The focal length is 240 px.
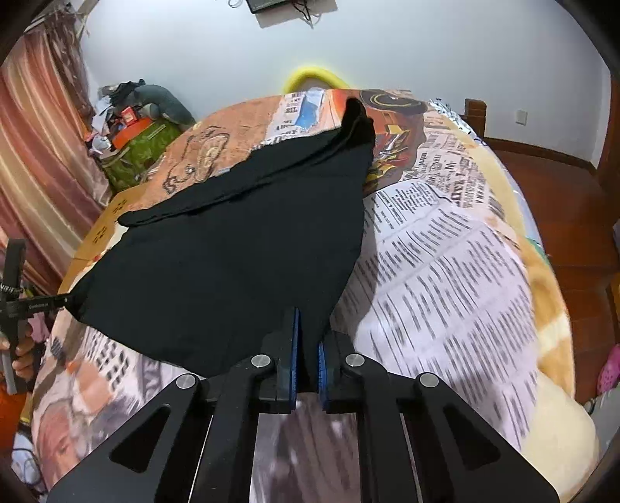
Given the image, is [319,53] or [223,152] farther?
[319,53]

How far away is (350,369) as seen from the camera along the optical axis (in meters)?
0.073

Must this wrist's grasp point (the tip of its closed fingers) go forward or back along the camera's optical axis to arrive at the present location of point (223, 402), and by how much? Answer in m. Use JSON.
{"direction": "back", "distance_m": 0.072}

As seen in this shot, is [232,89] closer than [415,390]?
No

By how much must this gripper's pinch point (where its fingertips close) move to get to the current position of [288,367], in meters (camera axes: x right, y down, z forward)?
(-0.006, 0.001, -0.053)

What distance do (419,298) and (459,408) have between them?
0.271ft

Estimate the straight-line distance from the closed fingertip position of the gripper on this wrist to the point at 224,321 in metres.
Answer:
0.051

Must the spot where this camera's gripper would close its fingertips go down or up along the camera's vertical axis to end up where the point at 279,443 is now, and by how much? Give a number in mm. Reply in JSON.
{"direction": "down", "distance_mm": 67}

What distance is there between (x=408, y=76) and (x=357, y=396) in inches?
54.41

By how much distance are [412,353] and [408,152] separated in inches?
10.41

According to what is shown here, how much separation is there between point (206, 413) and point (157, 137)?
170.1 centimetres

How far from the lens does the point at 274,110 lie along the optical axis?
1.689 ft

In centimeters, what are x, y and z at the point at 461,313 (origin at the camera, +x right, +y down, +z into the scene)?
(8.9, 3.2, 11.0)

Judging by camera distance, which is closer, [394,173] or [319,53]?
[394,173]

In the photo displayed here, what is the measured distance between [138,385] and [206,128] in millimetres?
642

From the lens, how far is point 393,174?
0.214 m

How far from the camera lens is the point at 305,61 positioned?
950 mm

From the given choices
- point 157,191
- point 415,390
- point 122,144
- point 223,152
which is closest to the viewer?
point 415,390

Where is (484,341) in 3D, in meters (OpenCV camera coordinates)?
(0.099, 0.046, 0.096)

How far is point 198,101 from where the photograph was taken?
1225mm

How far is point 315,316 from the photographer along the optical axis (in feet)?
0.381

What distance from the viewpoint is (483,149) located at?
0.913 feet

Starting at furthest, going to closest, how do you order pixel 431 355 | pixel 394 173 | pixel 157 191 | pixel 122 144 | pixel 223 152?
pixel 122 144 → pixel 157 191 → pixel 223 152 → pixel 394 173 → pixel 431 355

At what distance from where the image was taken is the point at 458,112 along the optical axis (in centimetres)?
94.0

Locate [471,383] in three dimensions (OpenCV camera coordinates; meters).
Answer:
(0.088, 0.065, 0.088)

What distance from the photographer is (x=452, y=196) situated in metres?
0.171

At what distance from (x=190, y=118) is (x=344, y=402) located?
179.3cm
